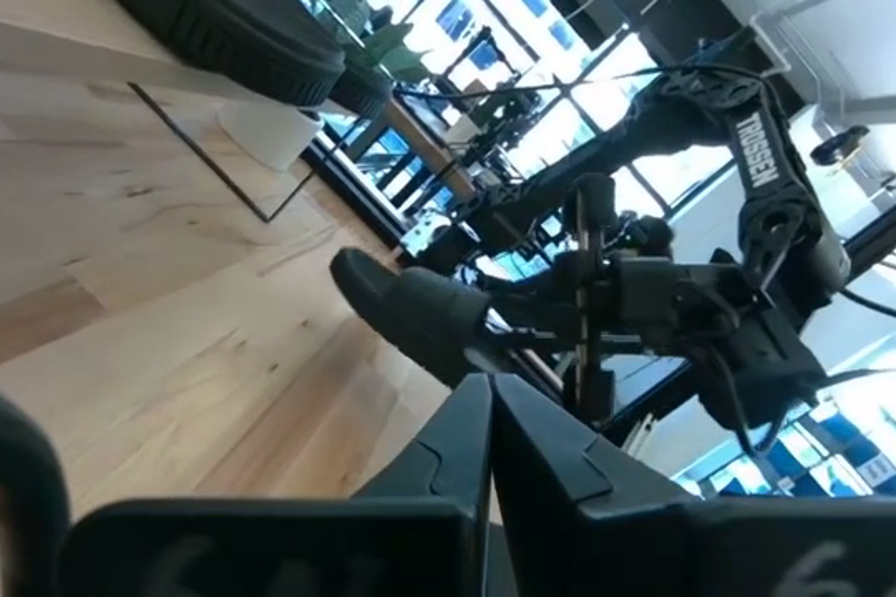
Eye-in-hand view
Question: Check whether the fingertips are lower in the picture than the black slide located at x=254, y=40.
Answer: Yes.

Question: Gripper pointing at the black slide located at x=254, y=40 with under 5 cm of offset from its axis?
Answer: No.

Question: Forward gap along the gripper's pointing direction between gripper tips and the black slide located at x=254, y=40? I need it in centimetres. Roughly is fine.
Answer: 13

